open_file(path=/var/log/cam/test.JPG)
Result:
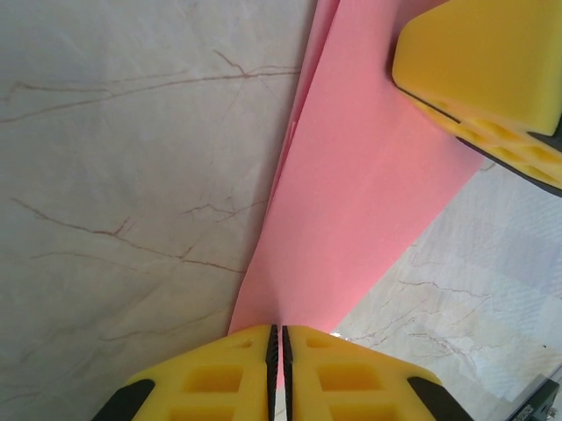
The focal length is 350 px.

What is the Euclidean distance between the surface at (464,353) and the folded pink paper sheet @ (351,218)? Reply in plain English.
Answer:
Somewhere around 150 millimeters.
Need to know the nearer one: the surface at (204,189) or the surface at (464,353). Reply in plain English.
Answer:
The surface at (204,189) sits closer.
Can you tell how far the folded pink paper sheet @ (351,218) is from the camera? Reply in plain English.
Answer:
I'd estimate 100 millimeters.
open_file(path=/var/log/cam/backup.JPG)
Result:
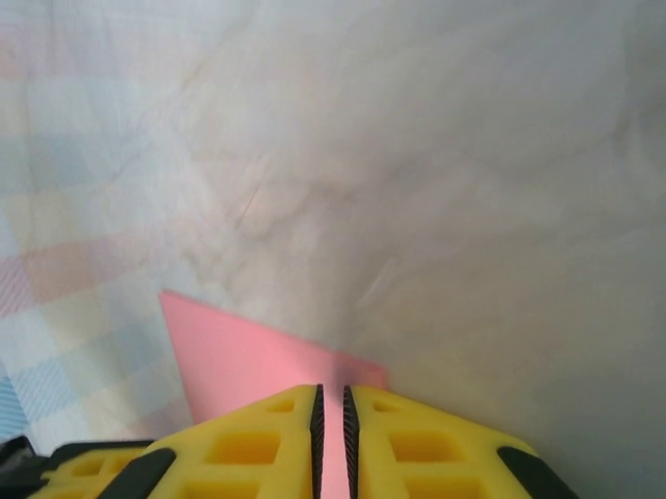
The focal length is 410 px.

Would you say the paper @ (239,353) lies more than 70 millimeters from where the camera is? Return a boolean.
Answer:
True
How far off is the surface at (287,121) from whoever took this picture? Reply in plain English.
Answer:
The surface at (287,121) sits about 81 millimeters away.
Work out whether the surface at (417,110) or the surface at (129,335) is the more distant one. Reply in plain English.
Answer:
Looks like the surface at (129,335).
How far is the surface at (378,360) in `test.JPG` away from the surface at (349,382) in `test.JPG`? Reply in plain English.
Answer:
About 8 millimeters, straight-line.
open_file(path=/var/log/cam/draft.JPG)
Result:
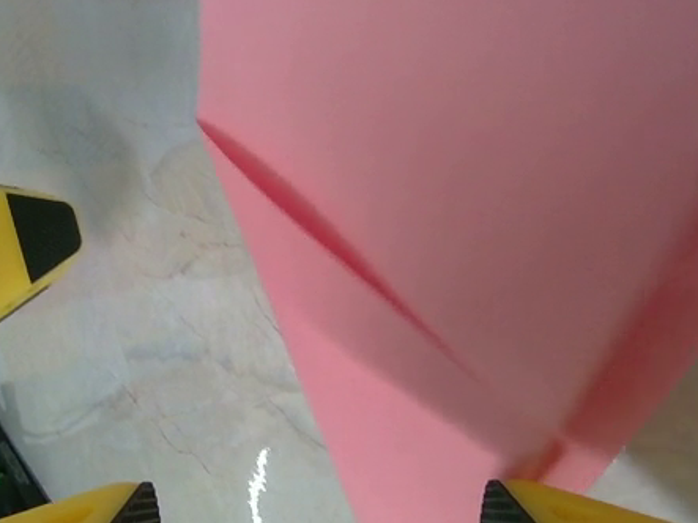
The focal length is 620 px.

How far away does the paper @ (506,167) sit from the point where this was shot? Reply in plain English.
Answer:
104 millimeters.
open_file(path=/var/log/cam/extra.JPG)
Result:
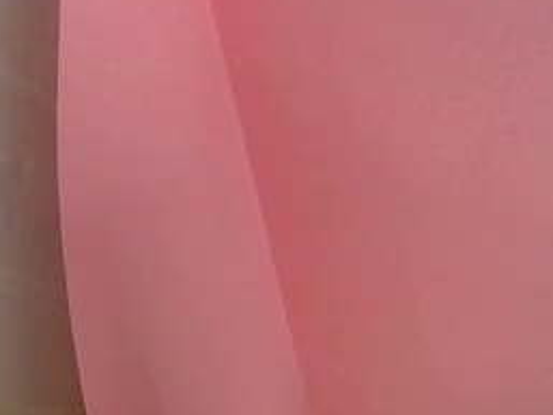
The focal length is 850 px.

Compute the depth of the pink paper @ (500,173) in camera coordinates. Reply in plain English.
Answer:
Maybe 112 millimeters.
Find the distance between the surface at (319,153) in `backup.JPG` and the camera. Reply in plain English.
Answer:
Around 78 millimeters.
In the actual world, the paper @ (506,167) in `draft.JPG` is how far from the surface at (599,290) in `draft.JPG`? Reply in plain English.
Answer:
25 millimeters or so.
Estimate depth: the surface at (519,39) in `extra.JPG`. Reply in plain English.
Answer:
Around 110 millimeters.
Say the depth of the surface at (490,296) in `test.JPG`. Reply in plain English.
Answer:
193 millimeters from the camera.
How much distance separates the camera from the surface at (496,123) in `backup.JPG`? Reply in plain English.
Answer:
56 millimeters, roughly.
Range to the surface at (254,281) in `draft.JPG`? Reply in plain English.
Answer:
Estimated at 163 millimeters.
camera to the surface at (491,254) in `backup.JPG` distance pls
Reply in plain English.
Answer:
62 millimeters, roughly.
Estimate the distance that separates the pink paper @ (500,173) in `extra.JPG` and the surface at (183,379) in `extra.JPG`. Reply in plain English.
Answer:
About 48 millimeters, straight-line.
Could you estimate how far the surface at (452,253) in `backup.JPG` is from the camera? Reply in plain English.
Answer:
It's about 66 millimeters away.
